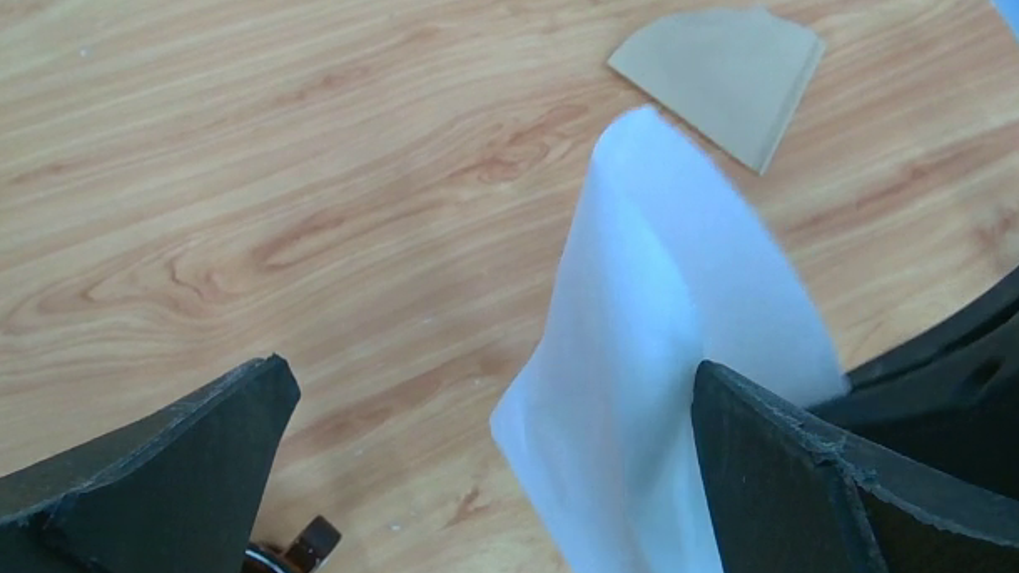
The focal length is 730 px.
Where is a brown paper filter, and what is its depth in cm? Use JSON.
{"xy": [724, 74], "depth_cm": 45.3}
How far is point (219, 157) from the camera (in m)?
0.377
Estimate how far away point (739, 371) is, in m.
0.144
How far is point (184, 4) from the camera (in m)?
0.394
